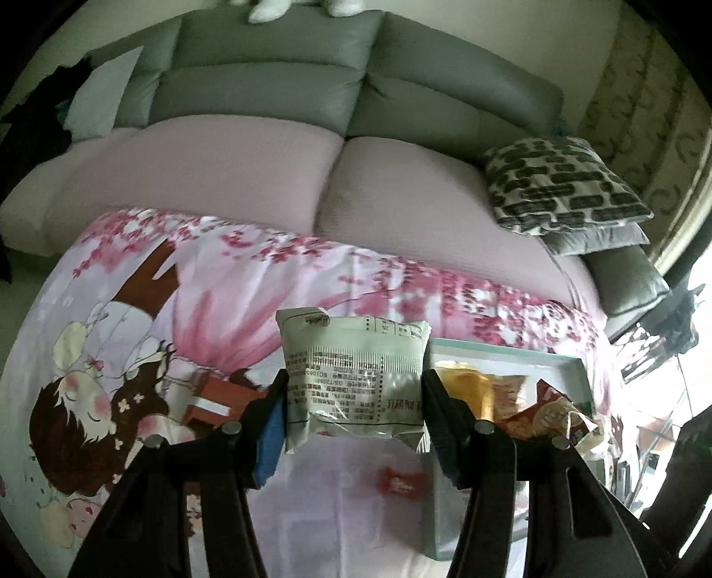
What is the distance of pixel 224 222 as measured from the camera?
0.366 metres

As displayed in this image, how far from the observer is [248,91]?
0.631m

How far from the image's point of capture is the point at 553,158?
0.455 meters

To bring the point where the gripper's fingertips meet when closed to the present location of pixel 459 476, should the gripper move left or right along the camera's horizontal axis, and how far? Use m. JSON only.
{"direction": "right", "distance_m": 0.031}

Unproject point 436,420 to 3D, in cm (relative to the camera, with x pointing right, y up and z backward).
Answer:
(3.0, -4.2, -9.1)

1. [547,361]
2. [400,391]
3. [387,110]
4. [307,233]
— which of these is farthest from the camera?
[387,110]

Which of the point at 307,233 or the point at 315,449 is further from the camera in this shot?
the point at 307,233

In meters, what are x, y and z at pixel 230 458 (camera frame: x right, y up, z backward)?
(-0.035, -0.043, -0.062)

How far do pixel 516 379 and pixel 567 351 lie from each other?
214 millimetres

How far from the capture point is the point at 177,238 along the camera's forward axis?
31.4 centimetres

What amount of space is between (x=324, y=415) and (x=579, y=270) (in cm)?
75.1

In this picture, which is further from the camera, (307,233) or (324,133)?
(324,133)

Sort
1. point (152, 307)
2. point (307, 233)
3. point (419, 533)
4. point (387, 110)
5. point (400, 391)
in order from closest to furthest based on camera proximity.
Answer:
point (400, 391), point (419, 533), point (152, 307), point (307, 233), point (387, 110)

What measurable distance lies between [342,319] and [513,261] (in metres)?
0.482

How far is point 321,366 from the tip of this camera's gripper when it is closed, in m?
0.031

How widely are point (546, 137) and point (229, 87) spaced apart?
3.257 feet

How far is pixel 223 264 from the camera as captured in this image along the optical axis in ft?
1.006

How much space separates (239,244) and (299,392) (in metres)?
0.293

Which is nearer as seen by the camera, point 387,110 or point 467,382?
point 467,382

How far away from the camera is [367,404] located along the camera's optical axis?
0.102m

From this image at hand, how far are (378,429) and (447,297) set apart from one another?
0.294 metres

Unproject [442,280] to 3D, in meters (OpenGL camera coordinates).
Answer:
(0.127, 0.038, -0.382)

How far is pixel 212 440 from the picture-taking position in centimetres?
6.9

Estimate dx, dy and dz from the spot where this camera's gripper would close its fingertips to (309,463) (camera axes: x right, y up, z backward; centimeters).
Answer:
(-4.0, -10.4, -8.0)

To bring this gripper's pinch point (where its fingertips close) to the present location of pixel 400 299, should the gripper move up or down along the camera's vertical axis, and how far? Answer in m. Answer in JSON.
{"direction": "up", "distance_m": 0.044}

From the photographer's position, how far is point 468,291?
0.384m

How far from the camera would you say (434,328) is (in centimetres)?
32.6
